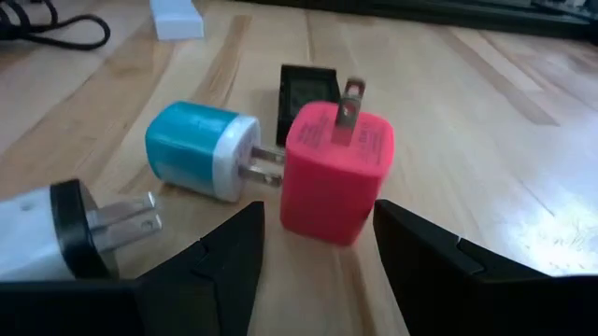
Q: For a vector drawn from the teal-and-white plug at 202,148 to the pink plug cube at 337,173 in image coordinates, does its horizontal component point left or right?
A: right
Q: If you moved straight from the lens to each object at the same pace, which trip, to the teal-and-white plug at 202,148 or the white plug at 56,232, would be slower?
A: the teal-and-white plug
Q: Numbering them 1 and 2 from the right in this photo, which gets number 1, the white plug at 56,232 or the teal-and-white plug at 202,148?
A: the teal-and-white plug
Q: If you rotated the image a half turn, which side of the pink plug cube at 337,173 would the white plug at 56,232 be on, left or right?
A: right
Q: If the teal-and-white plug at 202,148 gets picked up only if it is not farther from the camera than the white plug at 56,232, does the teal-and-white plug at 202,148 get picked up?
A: no
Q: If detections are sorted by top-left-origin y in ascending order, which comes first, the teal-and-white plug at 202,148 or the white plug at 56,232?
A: the teal-and-white plug
